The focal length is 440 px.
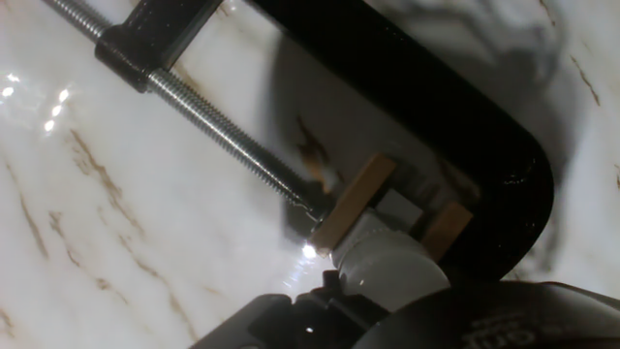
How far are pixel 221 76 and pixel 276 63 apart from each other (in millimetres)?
39

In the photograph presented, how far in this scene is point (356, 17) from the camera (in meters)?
0.281

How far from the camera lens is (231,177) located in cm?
30.1

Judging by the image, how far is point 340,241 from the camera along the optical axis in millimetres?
276

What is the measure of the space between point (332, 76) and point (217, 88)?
3.13 inches

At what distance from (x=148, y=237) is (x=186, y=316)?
6.1cm

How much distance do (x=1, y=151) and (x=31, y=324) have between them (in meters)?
0.123

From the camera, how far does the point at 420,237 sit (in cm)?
29.0

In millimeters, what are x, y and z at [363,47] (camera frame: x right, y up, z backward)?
(30, 82, -282)

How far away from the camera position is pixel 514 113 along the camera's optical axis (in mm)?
293

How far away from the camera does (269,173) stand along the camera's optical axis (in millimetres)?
291

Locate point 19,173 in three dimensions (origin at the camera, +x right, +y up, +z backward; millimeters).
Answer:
(-207, 2, -308)

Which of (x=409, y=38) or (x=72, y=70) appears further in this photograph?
(x=72, y=70)

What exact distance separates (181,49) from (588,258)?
307 millimetres

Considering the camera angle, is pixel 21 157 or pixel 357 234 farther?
pixel 21 157

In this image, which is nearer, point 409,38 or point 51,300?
point 409,38

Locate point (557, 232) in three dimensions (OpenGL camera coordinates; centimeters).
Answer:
(16.1, -3.7, -29.3)

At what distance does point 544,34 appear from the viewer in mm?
291

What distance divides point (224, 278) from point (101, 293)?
8.7cm

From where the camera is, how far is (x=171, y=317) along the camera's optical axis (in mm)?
304

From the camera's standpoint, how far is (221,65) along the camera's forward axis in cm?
30.0
